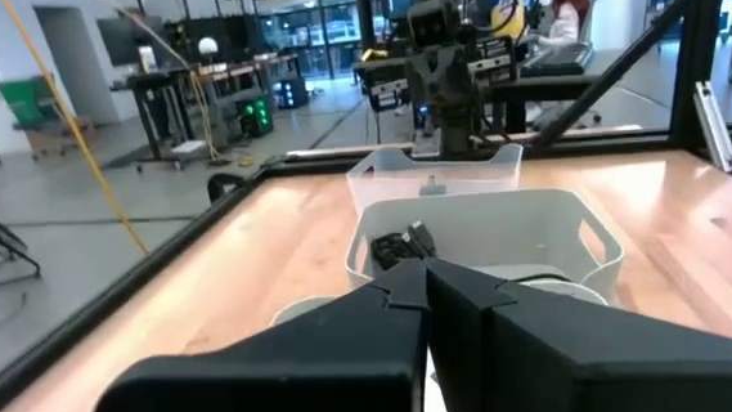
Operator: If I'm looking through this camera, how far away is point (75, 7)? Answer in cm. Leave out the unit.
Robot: 440.8
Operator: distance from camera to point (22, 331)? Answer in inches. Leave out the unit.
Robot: 77.3
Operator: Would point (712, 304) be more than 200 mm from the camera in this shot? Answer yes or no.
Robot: Yes
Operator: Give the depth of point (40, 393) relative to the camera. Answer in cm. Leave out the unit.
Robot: 36.1
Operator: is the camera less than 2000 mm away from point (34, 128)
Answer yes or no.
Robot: No
